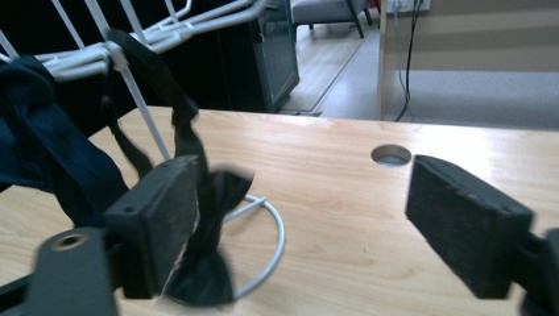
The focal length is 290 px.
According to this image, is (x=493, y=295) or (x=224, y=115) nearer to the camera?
(x=493, y=295)

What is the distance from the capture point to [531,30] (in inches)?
41.95

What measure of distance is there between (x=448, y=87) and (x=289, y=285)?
1.903 m

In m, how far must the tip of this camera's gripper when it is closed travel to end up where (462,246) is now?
0.057

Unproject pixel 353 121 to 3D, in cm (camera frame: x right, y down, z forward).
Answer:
(11.6, -5.6, 44.5)

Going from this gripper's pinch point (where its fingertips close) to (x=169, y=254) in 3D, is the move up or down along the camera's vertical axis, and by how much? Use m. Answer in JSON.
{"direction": "down", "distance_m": 0.018}

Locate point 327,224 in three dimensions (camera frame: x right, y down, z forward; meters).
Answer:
(0.050, 0.069, 0.294)

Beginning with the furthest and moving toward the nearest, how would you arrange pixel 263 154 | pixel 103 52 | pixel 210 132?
pixel 210 132
pixel 263 154
pixel 103 52

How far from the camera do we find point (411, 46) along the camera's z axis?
1257mm

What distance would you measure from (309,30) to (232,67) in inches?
93.76

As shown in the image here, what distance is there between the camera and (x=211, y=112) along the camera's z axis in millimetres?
559

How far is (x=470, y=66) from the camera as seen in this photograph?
3.997 ft

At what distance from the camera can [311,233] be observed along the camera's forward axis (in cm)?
28.8

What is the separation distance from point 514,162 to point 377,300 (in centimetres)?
23.7

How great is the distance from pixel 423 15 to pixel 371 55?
4.258 feet

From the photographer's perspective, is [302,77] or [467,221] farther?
[302,77]

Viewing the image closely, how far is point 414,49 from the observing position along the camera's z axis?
125.8 cm

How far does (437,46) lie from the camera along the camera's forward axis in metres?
1.219

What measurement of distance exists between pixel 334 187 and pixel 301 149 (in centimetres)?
9.3

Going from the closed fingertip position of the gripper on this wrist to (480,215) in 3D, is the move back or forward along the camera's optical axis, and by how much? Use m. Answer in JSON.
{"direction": "back", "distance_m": 0.046}

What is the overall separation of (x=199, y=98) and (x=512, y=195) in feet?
4.502

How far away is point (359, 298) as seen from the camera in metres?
0.230

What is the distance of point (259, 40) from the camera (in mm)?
1445

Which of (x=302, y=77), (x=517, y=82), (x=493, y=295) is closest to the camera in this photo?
(x=493, y=295)

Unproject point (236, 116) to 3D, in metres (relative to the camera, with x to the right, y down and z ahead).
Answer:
(-0.078, -0.076, 0.527)

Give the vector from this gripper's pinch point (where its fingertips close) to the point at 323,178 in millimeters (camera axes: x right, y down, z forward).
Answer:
(46, 19, 239)

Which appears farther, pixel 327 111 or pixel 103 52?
pixel 327 111
